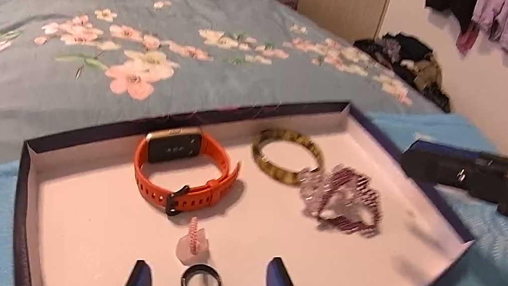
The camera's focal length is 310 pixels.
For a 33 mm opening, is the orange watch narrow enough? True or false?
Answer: False.
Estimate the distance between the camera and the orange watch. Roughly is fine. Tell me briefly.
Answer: Approximately 223 mm.
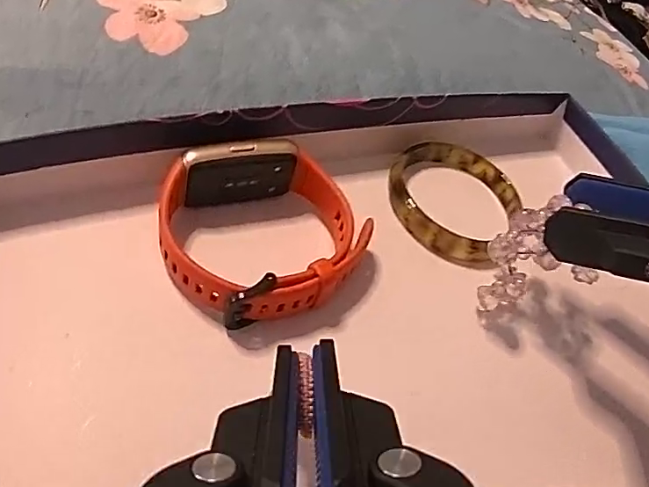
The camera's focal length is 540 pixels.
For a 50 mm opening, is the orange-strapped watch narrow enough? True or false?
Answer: False.
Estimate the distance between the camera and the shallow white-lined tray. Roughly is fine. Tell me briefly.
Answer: Approximately 145 mm.
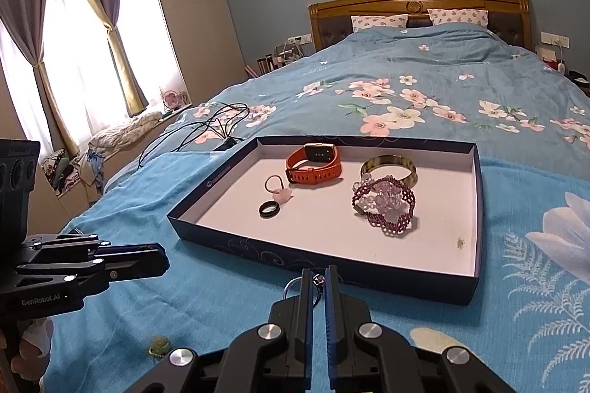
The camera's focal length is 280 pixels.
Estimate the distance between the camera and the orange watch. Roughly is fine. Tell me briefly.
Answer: Approximately 354 mm.
